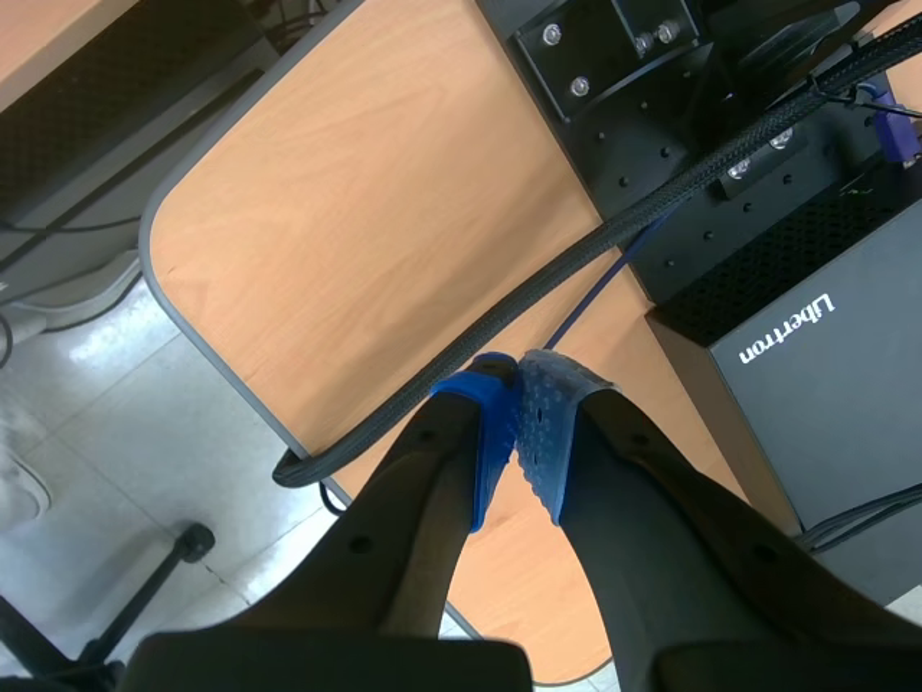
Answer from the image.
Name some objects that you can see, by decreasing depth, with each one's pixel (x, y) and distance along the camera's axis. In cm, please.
black perforated metal plate: [625, 143]; 33.4 cm
purple connector: [898, 137]; 32.7 cm
dark gray metal box: [800, 353]; 31.6 cm

